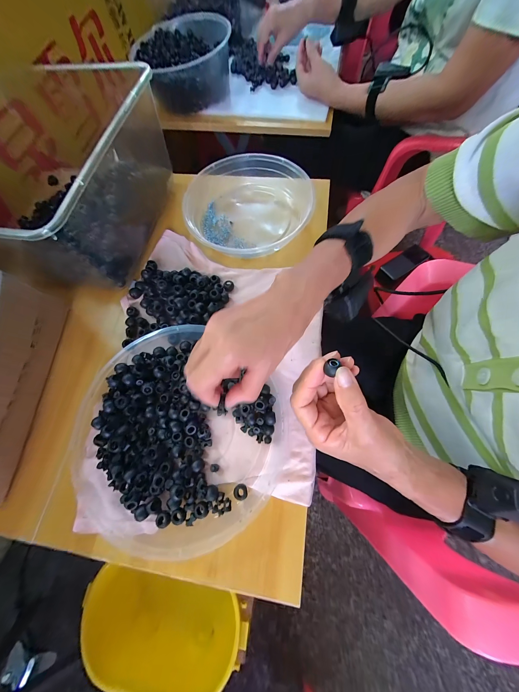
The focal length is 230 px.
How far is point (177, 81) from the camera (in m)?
0.54
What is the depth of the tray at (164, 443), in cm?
26.6
